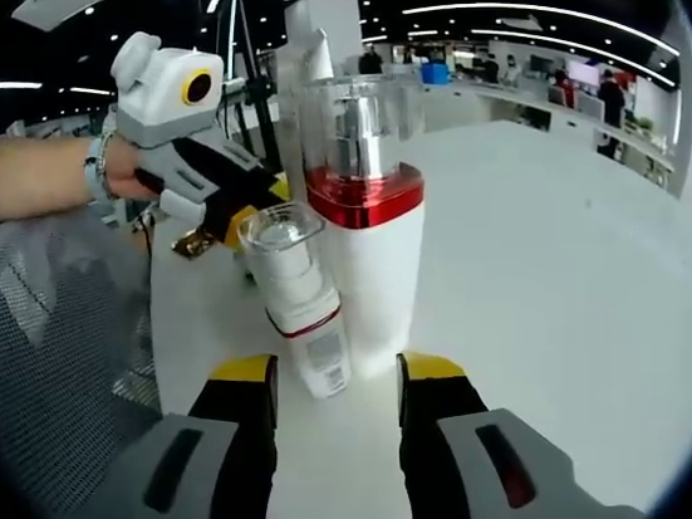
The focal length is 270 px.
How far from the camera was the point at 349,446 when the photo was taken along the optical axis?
0.127m

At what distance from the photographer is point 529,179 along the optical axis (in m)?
0.373

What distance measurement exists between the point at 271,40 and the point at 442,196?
211.09 inches

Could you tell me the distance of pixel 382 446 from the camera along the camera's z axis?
0.410 feet

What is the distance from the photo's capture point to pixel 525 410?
0.122 meters

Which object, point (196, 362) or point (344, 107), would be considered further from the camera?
point (196, 362)

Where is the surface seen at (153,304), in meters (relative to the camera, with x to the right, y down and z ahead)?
(-0.201, 0.052, 0.223)

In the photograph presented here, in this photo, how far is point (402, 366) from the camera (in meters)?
0.094

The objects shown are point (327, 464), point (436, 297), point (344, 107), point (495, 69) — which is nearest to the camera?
point (344, 107)

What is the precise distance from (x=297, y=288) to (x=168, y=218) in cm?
41.4

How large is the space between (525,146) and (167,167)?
738 mm

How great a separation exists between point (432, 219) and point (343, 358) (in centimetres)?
22.4

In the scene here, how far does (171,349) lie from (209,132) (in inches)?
7.31

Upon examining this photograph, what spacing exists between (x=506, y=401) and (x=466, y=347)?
52 millimetres

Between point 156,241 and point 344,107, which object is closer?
point 344,107

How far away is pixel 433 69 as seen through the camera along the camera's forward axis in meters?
2.181

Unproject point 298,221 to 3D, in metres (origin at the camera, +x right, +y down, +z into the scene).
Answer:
(-0.017, -0.013, 0.091)

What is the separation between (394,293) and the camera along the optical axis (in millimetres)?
110

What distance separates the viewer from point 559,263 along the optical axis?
0.216 m

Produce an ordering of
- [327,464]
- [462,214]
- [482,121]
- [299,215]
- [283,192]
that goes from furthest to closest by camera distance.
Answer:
[482,121], [462,214], [283,192], [327,464], [299,215]

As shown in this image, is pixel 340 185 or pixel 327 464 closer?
pixel 340 185

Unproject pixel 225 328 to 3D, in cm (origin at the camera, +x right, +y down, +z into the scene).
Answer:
(-10.0, 5.9, 20.1)

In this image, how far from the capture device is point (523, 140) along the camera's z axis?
1.889 feet
